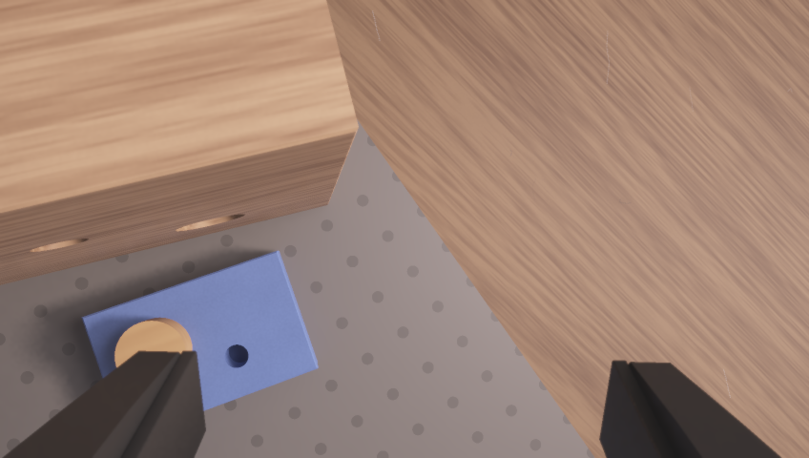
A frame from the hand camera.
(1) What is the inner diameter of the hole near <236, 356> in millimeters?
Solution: about 7 millimeters
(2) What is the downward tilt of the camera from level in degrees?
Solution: about 81°
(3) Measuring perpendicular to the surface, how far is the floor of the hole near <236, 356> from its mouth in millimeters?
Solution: about 11 millimeters
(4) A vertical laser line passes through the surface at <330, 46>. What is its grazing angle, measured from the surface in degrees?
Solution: about 90°
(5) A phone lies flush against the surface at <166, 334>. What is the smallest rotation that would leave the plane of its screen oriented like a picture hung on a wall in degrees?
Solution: about 90°
